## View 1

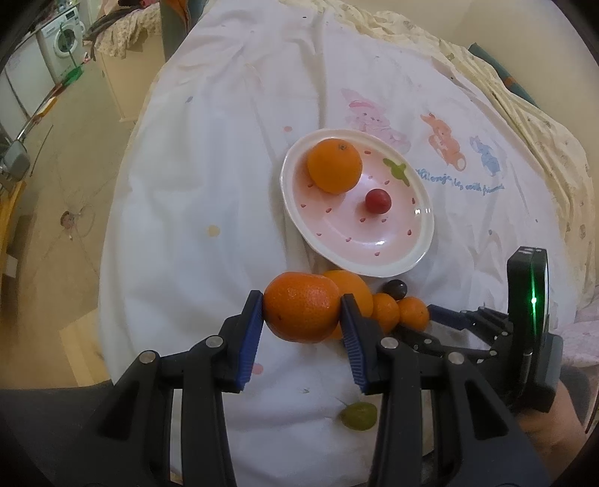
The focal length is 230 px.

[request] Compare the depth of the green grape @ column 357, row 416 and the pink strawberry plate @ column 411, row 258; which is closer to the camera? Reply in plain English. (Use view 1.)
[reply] When the green grape @ column 357, row 416 and the pink strawberry plate @ column 411, row 258 are compared by distance to the camera, the closer is the green grape.
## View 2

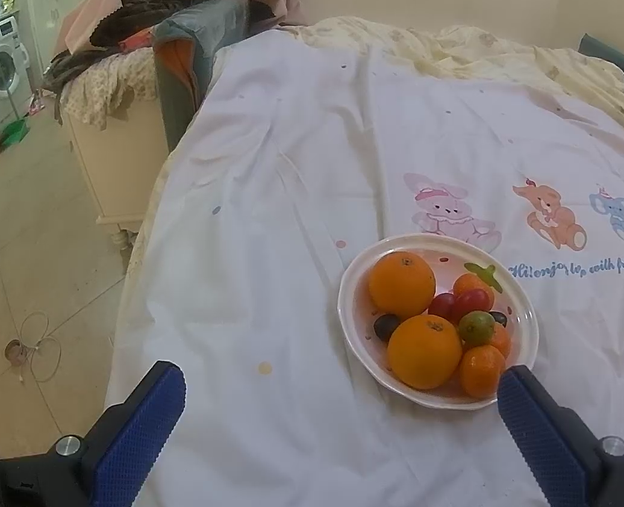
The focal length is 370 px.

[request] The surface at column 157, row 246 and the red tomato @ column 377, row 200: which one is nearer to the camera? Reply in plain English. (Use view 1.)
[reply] Between the surface at column 157, row 246 and the red tomato @ column 377, row 200, the one more in the foreground is the surface at column 157, row 246.
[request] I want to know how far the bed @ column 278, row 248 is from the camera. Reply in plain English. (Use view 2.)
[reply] The estimated depth of the bed @ column 278, row 248 from the camera is 14.7 inches.
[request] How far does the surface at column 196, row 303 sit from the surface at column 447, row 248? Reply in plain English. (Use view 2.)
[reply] The surface at column 447, row 248 and the surface at column 196, row 303 are 10.4 inches apart.
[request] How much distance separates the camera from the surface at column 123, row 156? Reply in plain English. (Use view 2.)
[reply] Looking through the camera, the surface at column 123, row 156 is about 31.7 inches away.
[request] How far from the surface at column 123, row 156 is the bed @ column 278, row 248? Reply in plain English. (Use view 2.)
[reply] The actual distance between the bed @ column 278, row 248 and the surface at column 123, row 156 is close to 25.7 inches.
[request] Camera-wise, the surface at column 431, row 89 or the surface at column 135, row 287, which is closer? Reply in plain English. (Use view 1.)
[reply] When the surface at column 431, row 89 and the surface at column 135, row 287 are compared by distance to the camera, the closer is the surface at column 135, row 287.
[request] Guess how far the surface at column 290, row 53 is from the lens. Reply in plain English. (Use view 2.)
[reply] From where the picture was taken, the surface at column 290, row 53 is about 27.3 inches away.
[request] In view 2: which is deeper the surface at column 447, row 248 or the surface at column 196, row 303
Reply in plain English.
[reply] Between the surface at column 447, row 248 and the surface at column 196, row 303, the greater distance from the camera belongs to the surface at column 447, row 248.
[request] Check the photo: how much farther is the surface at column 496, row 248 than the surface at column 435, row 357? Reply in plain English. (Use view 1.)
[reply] Along the optical axis, the surface at column 496, row 248 is offset behind the surface at column 435, row 357 by 8.8 inches.
